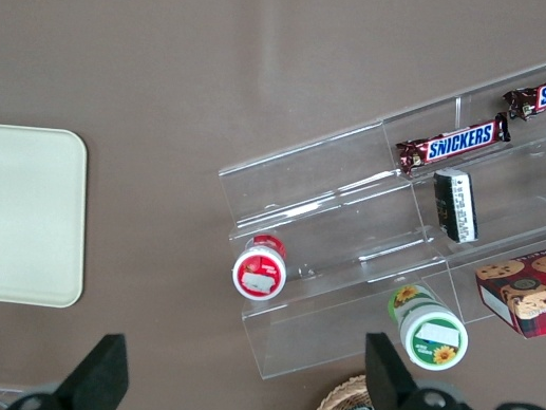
measured depth of the spot at (x=303, y=119) = 57cm
the spot at (x=390, y=164) distance from lens = 57cm
estimated depth of the spot at (x=519, y=80) = 55cm
the spot at (x=210, y=185) depth value = 59cm
est. distance the spot at (x=209, y=209) to the spot at (x=390, y=164) = 26cm
the spot at (x=422, y=87) observed depth = 56cm
the spot at (x=209, y=209) distance from lens = 60cm
3D distance between the spot at (x=118, y=16) and the spot at (x=519, y=80) = 54cm
